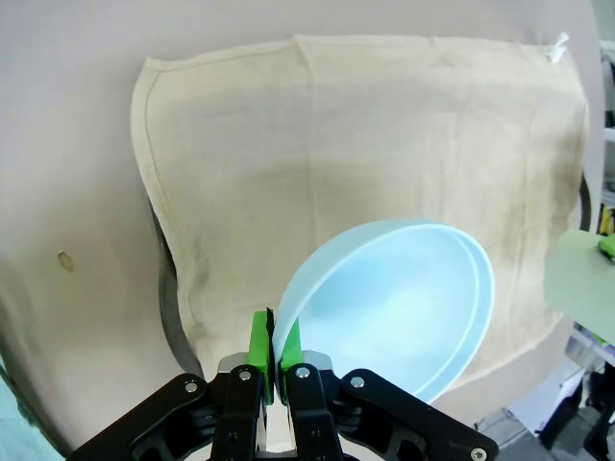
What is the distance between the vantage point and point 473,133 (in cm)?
24.8

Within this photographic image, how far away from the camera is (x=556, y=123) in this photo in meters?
0.27

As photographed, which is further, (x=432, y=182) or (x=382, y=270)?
(x=432, y=182)

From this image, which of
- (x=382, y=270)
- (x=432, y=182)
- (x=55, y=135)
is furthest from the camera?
(x=432, y=182)

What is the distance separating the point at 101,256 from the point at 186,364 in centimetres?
9.4

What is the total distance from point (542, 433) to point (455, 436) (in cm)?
233.5

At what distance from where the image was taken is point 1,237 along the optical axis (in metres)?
0.18

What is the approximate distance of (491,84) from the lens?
0.23 m

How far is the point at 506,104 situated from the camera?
0.802 feet

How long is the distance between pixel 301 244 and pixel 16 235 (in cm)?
21.0

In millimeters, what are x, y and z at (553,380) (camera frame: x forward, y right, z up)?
(1450, 1364, -800)

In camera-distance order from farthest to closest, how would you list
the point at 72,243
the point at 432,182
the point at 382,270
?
the point at 432,182, the point at 72,243, the point at 382,270

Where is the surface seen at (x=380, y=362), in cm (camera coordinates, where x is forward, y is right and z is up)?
(17.6, 4.1, -6.9)

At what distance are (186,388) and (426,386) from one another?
13.9cm

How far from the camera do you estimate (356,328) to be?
17.1 centimetres

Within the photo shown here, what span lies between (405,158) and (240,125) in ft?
0.39

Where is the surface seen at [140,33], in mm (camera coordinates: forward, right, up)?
(176, -102, 126)

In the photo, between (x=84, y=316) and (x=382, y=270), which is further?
(x=84, y=316)

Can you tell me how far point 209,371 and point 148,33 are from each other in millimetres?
232

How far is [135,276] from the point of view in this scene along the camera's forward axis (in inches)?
8.79

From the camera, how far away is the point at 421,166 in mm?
246

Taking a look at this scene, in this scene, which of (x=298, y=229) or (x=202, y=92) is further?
(x=298, y=229)

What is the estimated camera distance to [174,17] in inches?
7.06
